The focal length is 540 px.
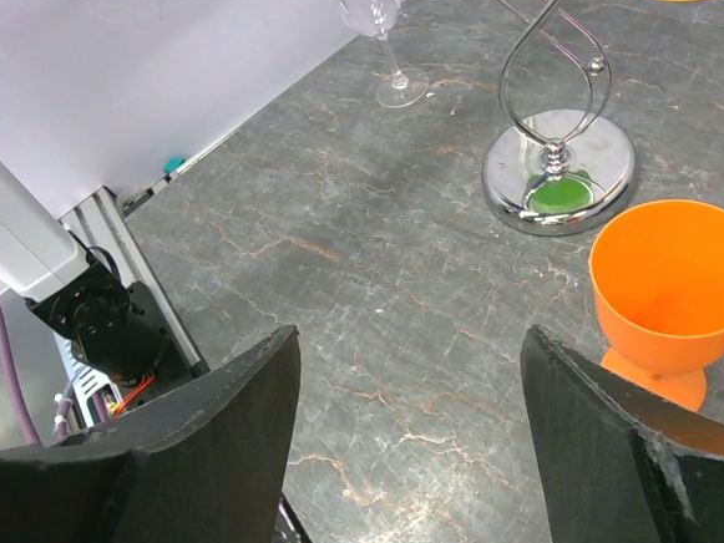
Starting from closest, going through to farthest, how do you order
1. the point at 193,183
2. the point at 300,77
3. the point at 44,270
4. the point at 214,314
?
the point at 44,270, the point at 214,314, the point at 193,183, the point at 300,77

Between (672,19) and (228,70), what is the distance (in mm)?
566

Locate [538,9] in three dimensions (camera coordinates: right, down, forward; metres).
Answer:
(0.221, -0.327, 0.650)

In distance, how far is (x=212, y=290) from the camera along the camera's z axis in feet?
1.96

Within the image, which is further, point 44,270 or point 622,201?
point 622,201

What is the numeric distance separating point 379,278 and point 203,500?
1.463 ft

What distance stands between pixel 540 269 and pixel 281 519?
301 mm

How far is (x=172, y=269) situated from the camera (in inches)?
25.19

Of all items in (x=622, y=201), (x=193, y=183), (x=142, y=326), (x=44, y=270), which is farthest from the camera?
(x=193, y=183)

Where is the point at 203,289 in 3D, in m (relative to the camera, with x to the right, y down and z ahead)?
(-0.170, 0.020, 0.605)

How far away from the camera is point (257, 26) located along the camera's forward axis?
2.476 ft

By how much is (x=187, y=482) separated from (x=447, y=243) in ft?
1.50

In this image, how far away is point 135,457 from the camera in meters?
0.07

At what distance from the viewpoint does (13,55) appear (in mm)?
634

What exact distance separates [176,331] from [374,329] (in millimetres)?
221

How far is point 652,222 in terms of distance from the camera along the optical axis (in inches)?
11.14

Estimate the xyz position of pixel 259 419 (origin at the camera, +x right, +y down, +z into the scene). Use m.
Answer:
(-0.020, 0.030, 0.110)

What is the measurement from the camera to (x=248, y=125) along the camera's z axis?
2.410 ft

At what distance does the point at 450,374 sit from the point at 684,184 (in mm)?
271

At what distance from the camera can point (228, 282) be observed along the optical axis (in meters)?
0.60

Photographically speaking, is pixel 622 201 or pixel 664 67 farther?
pixel 664 67

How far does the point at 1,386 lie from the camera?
63.8 centimetres
